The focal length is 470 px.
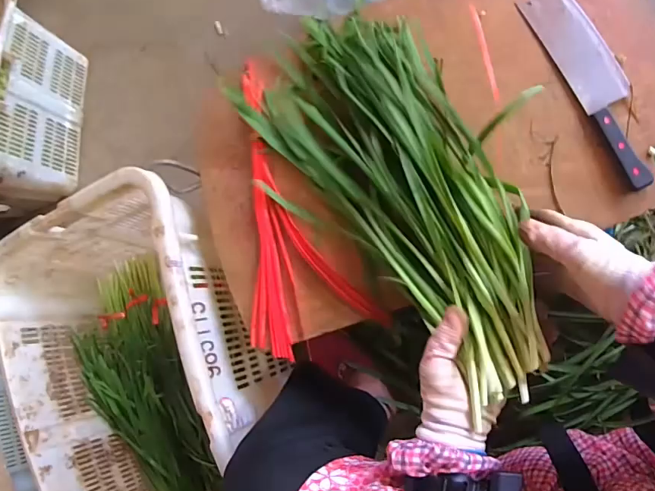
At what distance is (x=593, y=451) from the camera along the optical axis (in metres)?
0.421

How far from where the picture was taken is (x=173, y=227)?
1.798 feet

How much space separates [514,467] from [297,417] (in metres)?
0.253

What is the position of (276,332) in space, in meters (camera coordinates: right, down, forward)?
(-0.061, 0.100, 0.536)

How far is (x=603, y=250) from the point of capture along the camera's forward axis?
314 mm

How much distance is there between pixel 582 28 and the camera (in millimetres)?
445

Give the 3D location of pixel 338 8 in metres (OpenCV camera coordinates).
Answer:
(0.003, -0.337, 0.610)

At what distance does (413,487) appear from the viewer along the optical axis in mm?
358

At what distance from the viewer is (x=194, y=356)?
52.0cm

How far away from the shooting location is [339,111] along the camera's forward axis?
510 millimetres

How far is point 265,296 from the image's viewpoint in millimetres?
543

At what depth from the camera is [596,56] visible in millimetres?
435

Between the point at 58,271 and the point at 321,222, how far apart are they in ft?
1.785

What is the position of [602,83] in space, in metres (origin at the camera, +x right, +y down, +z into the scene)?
(0.299, -0.182, 0.430)

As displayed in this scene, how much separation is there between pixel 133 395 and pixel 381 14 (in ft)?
2.498
